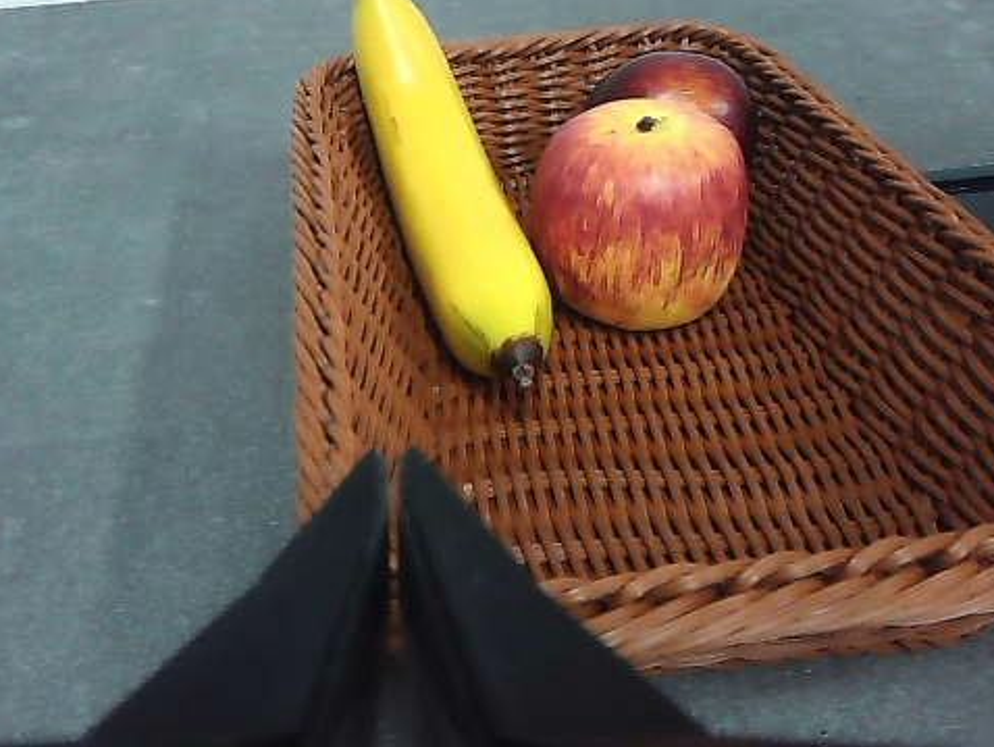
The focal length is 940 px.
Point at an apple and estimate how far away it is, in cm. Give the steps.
Position in the image: (639, 188)
Edges: (628, 326), (647, 98)
Size in the image = sqrt((647 - 628)^2 + (326 - 98)^2) = 229 px
Physical size ≈ 7.6 cm
Depth = focal length * physical size / size in the image = 940 * 7.6 / 229 = 31.2 cm
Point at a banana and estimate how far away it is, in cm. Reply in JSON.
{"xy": [477, 269], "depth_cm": 28.7}
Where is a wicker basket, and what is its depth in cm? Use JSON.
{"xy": [801, 473], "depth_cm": 26.6}
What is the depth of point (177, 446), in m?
0.304
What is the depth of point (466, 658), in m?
0.076
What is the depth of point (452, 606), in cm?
8.4
